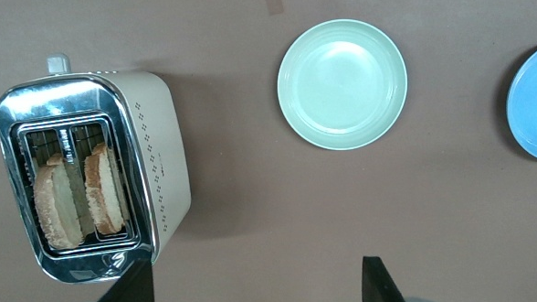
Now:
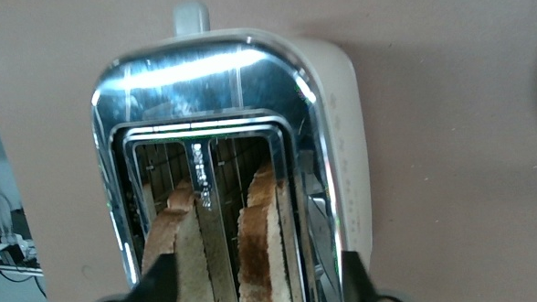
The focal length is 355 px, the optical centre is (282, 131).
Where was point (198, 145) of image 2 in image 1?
[64, 130]
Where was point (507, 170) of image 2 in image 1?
[262, 144]
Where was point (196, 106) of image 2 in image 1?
[62, 110]
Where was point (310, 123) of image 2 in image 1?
[120, 116]
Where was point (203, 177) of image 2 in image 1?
[67, 147]
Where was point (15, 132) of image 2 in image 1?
out of view
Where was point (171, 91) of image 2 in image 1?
[47, 103]
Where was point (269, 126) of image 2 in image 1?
[101, 118]
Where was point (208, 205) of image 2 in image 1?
[71, 161]
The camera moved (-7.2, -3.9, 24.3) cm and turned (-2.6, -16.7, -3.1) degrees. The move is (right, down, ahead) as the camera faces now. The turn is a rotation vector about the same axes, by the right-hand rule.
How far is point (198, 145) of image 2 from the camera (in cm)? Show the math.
Same point in image 1: (64, 130)
Lens distortion: small
With the camera's turn undone = (64, 130) rotated by (2.6, 16.7, 3.1) degrees = (188, 107)
Parallax in y = 107 - 145 = -38 px
Pixels from centre = 107 - 131 = -24 px
Depth = (focal length · move down - pixels from centre · move ahead) / parallax = (355 · (-3.9) - (-24) · 24.3) / (-38) = (-1384.5 - (-583.2)) / (-38) = -801.3 / (-38) = 21.1 cm
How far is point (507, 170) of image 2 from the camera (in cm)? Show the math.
Same point in image 1: (262, 144)
Lens distortion: small
With the camera's turn undone = (262, 144) rotated by (2.6, 16.7, 3.1) degrees = (367, 130)
Parallax in x = 367 - 507 = -140 px
Pixels from centre = 367 - 282 = 85 px
Depth = (focal length · move right - pixels from centre · move ahead) / parallax = (355 · (-7.2) - 85 · 24.3) / (-140) = (-2556 - 2065.5) / (-140) = -4621.5 / (-140) = 33.0 cm
